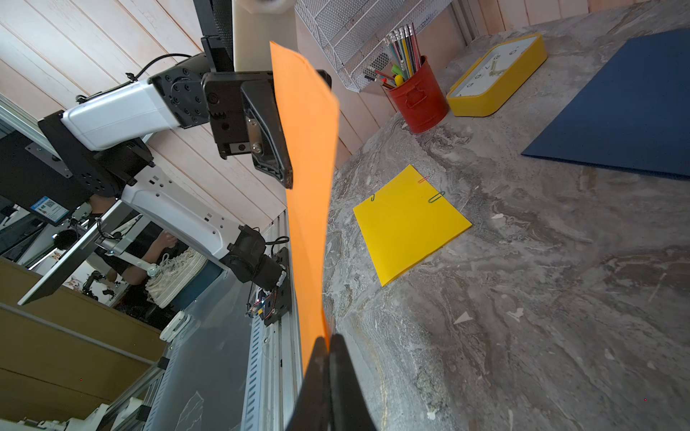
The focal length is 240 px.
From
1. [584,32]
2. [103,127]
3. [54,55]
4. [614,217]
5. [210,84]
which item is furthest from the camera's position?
[54,55]

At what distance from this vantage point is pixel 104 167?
0.362m

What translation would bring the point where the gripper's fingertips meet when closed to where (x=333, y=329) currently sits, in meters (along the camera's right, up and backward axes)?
(0.003, -0.122, -0.285)

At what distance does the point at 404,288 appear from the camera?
340mm

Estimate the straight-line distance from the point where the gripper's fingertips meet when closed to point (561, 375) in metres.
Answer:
0.222

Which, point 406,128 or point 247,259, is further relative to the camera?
point 406,128

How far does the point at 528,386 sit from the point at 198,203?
50.2cm

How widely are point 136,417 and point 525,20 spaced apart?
1.286 meters

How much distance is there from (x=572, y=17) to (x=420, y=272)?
0.530 metres

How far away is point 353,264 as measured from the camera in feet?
1.452

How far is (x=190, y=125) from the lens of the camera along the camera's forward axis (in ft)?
0.962

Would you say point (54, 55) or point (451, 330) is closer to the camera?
point (451, 330)

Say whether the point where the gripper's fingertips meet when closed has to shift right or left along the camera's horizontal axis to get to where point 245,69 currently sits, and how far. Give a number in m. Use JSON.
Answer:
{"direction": "left", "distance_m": 0.064}

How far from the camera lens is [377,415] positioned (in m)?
0.266

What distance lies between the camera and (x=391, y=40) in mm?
510

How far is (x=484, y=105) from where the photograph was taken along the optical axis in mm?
427

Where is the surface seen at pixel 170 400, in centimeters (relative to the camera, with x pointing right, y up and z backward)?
(-38.9, -42.6, -58.3)

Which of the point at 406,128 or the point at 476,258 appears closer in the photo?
the point at 476,258

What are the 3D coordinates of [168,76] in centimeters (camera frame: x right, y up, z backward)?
(-17.4, 13.6, -25.8)

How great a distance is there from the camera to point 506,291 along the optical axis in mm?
254

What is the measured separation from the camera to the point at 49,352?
1857mm

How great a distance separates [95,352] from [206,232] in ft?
8.694

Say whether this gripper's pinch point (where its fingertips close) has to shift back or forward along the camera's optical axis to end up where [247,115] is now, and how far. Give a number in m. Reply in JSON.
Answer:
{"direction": "forward", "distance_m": 0.085}

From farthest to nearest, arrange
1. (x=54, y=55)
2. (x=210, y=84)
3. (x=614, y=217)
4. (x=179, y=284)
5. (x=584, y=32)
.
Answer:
(x=179, y=284) → (x=54, y=55) → (x=584, y=32) → (x=614, y=217) → (x=210, y=84)

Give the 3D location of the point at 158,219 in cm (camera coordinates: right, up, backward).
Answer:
(-30.6, -1.1, -42.7)

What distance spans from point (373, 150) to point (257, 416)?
0.589 meters

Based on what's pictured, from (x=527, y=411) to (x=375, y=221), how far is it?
0.315 meters
